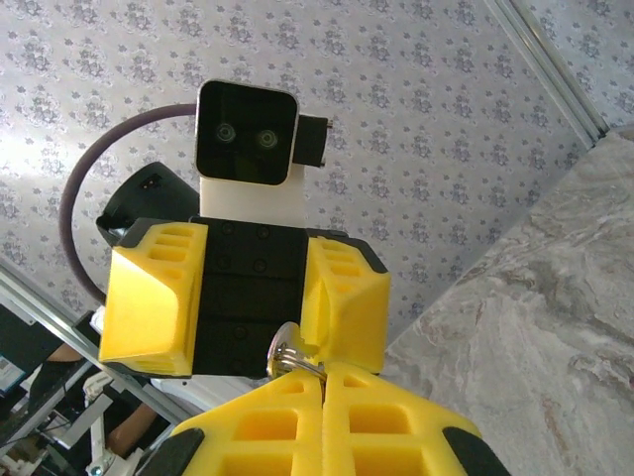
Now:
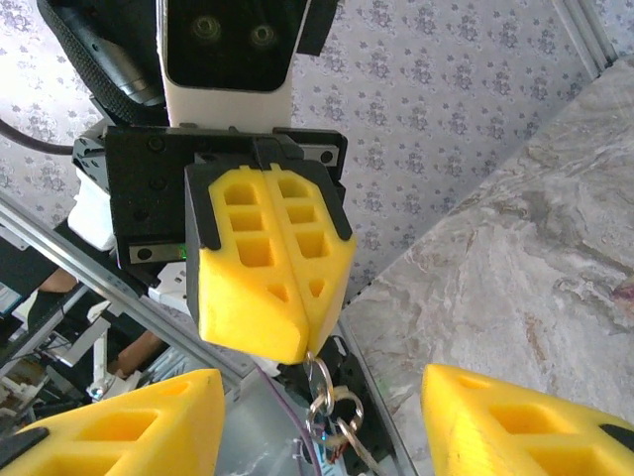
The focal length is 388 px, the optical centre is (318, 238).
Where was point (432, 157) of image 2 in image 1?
[436, 226]
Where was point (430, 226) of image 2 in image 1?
[438, 295]
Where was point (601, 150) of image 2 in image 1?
[603, 219]
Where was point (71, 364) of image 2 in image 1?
[69, 446]
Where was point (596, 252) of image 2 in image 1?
[610, 327]
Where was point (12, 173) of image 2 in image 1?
[27, 250]
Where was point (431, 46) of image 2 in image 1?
[428, 123]
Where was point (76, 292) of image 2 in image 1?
[80, 367]
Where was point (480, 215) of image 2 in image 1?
[488, 285]
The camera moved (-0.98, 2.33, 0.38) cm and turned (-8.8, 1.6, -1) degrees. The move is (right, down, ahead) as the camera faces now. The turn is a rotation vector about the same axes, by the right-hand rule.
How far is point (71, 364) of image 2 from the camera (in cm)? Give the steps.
In image 1: (69, 446)
Lens distortion: small
Without the rotation = (69, 446) rotated by (8.8, -1.6, 1) degrees = (68, 373)
Shift in y = 373 - 364 = 9 px, too small to triangulate
Estimated depth ≈ 80.0 cm
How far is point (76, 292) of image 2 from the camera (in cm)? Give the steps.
In image 1: (80, 367)
Lens distortion: small
Without the rotation = (80, 367) rotated by (8.8, -1.6, 1) degrees = (72, 301)
Shift in y = 301 - 292 = 9 px, too small to triangulate
Estimated depth ≈ 81.1 cm
